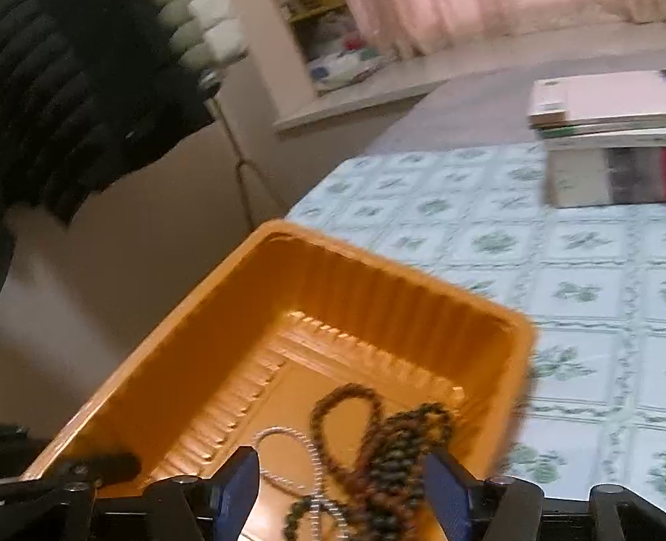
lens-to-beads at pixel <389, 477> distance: 25.9 cm
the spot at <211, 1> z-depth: 99.8 cm
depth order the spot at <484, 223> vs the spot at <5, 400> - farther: The spot at <5, 400>
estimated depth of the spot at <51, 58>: 76.2 cm
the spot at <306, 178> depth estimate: 181.3 cm
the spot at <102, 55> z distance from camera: 83.0 cm
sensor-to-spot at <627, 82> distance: 46.6 cm
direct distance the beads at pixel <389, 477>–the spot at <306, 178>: 162.6 cm
